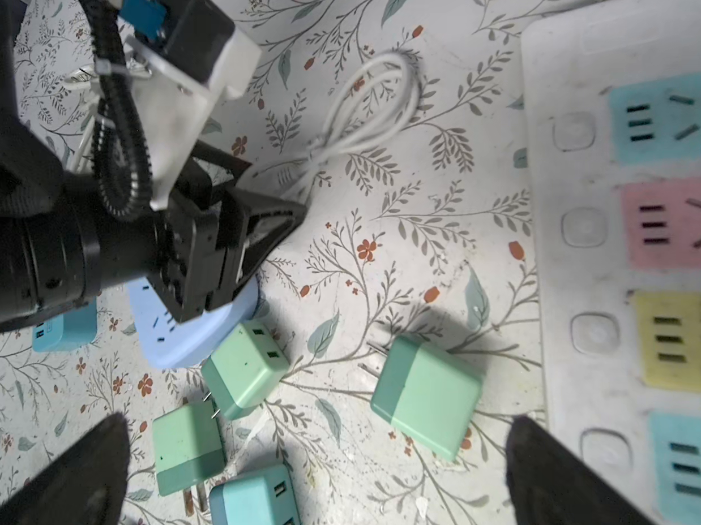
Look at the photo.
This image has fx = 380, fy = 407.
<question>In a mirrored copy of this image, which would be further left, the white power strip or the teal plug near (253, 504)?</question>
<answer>the white power strip</answer>
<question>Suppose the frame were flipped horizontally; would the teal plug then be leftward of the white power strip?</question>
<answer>no</answer>
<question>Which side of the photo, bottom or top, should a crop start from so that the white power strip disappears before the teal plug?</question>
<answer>top</answer>
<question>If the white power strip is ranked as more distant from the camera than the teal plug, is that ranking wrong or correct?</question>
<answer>wrong</answer>
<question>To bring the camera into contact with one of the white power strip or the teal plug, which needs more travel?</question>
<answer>the teal plug</answer>
